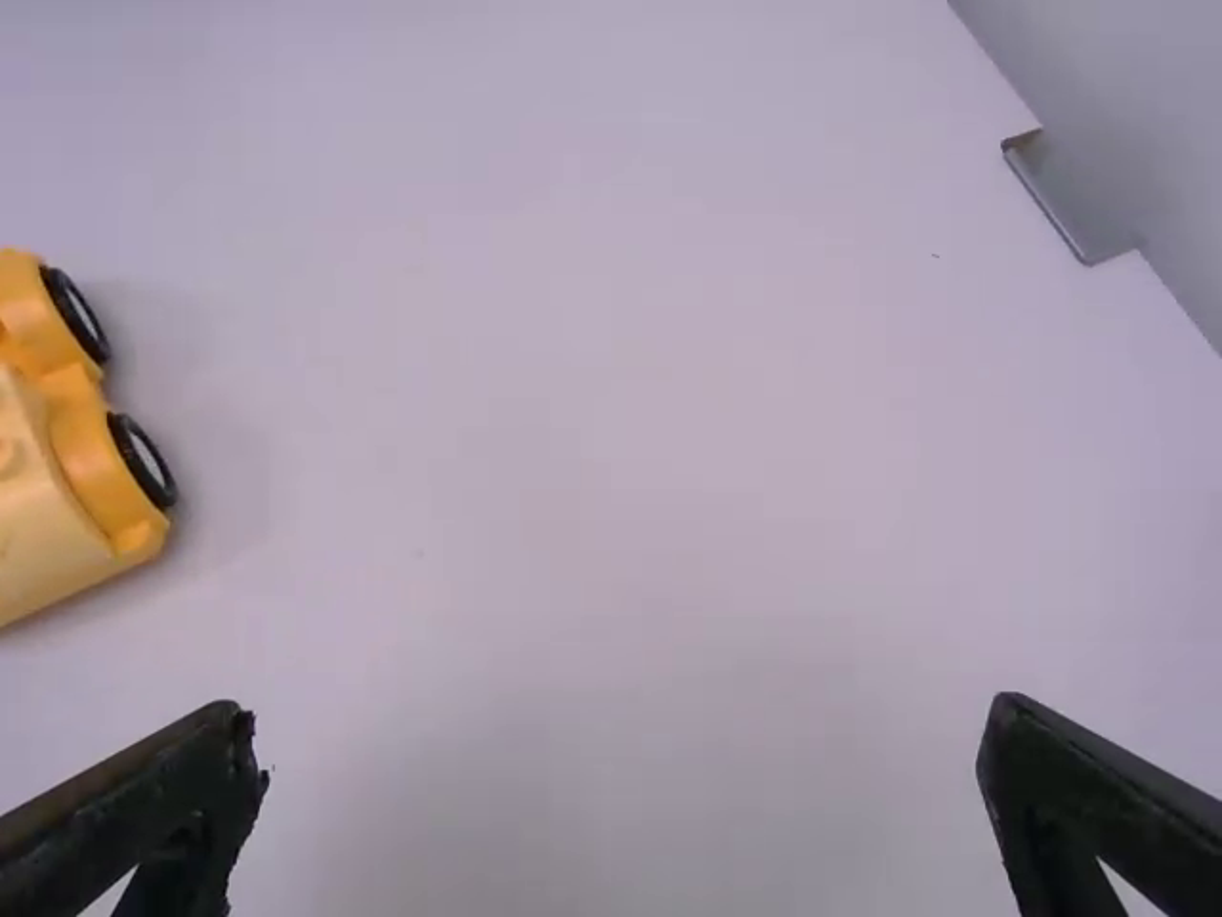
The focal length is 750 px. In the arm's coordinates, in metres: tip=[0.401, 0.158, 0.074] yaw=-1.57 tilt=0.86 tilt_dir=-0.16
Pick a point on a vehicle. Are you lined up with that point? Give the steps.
Vehicle: pixel (67, 436)
Going straight down, the gripper lands at: (540, 760)
Gap right in the picture ≈ -0.115 m
Gap up in the picture ≈ 0.068 m
Picture right, in the arm's axes = (cos(yaw), sin(yaw)) = (cos(-1.57), sin(-1.57)) = (0.001, -1.000)
Picture up, in the arm's axes = (-sin(yaw), cos(yaw)) = (1.000, 0.001)
Move = gap right * picture right + gap up * picture up = -0.115 * (0.001, -1.000) + 0.068 * (1.000, 0.001) = (0.068, 0.115) m
Goal = tip + move = (0.401, 0.158) + (0.068, 0.115) = (0.469, 0.273) m
Length of the move = sqrt(0.068^2 + 0.115^2) = 0.134 m
Lined up (within 0.02 m)? 0.134 >= 0.02, so no
